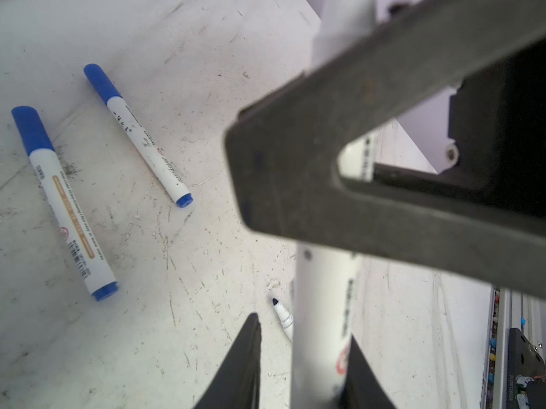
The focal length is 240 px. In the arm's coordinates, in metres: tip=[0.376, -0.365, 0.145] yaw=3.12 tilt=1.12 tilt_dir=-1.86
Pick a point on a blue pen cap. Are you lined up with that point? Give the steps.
Blue pen cap: pixel (30, 126)
Spot straight below the gripper: (218, 346)
Error right in the picture ≈ -0.156 m
Error up in the picture ≈ 0.119 m
Picture right, in the arm's axes = (cos(yaw), sin(yaw)) = (cos(3.12), sin(3.12)) = (-1.000, 0.022)
Picture up, in the arm's axes = (-sin(yaw), cos(yaw)) = (-0.022, -1.000)
Move = error right × picture right + error up × picture up = -0.156 × (-1.000, 0.022) + 0.119 × (-0.022, -1.000) = (0.153, -0.122) m
Goal = tip + move = (0.376, -0.365) + (0.153, -0.122) = (0.529, -0.487) m
Length of the move = √(0.153² + (-0.122)²) = 0.196 m
Lined up (within 0.02 m)? 0.196 ≥ 0.02, so no
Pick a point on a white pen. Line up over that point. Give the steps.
White pen: pixel (177, 190)
Spot straight below the gripper: (218, 346)
Error right in the picture ≈ -0.056 m
Error up in the picture ≈ 0.102 m
Picture right, in the arm's axes = (cos(yaw), sin(yaw)) = (cos(3.12), sin(3.12)) = (-1.000, 0.022)
Picture up, in the arm's axes = (-sin(yaw), cos(yaw)) = (-0.022, -1.000)
Move = error right × picture right + error up × picture up = -0.056 × (-1.000, 0.022) + 0.102 × (-0.022, -1.000) = (0.054, -0.103) m
Goal = tip + move = (0.376, -0.365) + (0.054, -0.103) = (0.430, -0.468) m
Length of the move = √(0.054² + (-0.103)²) = 0.116 m
Already lined up (within 0.02 m)? 0.116 ≥ 0.02, so no
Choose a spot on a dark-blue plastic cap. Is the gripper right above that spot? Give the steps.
Dark-blue plastic cap: pixel (110, 289)
Spot straight below the gripper: (218, 346)
Error right in the picture ≈ -0.078 m
Error up in the picture ≈ 0.028 m
Picture right, in the arm's axes = (cos(yaw), sin(yaw)) = (cos(3.12), sin(3.12)) = (-1.000, 0.022)
Picture up, in the arm's axes = (-sin(yaw), cos(yaw)) = (-0.022, -1.000)
Move = error right × picture right + error up × picture up = -0.078 × (-1.000, 0.022) + 0.028 × (-0.022, -1.000) = (0.077, -0.030) m
Goal = tip + move = (0.376, -0.365) + (0.077, -0.030) = (0.453, -0.395) m
Length of the move = √(0.077² + (-0.030)²) = 0.083 m
Lined up (within 0.02 m)? 0.083 ≥ 0.02, so no
